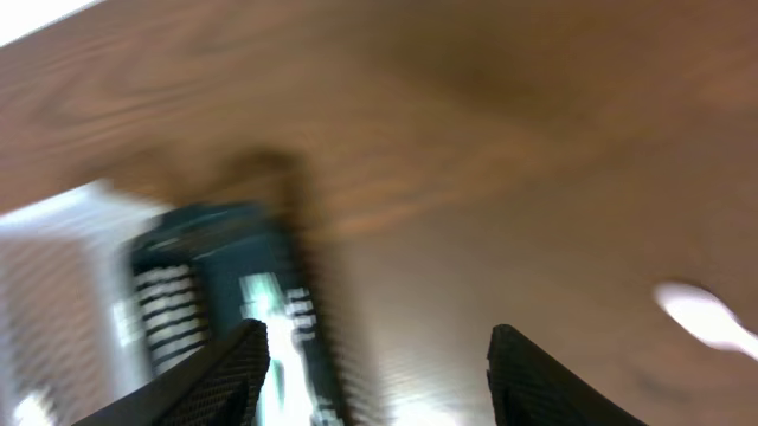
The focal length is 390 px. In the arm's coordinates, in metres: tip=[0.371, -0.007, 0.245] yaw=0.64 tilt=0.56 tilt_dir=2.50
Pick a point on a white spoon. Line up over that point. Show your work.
White spoon: pixel (693, 307)
Spot straight below the gripper: (425, 280)
Gap right in the picture: about 0.212 m
Gap up in the picture: about -0.016 m
Picture right, in the arm's axes = (cos(yaw), sin(yaw)) = (cos(0.64), sin(0.64)) = (0.802, 0.597)
Picture up, in the arm's axes = (-sin(yaw), cos(yaw)) = (-0.597, 0.802)
Move = gap right * picture right + gap up * picture up = 0.212 * (0.802, 0.597) + (-0.016) * (-0.597, 0.802) = (0.180, 0.114) m
Goal = tip + move = (0.371, -0.007) + (0.180, 0.114) = (0.551, 0.107) m
Distance to move = sqrt(0.180^2 + 0.114^2) = 0.213 m
Already lined up (within 0.02 m)? 0.213 >= 0.02, so no
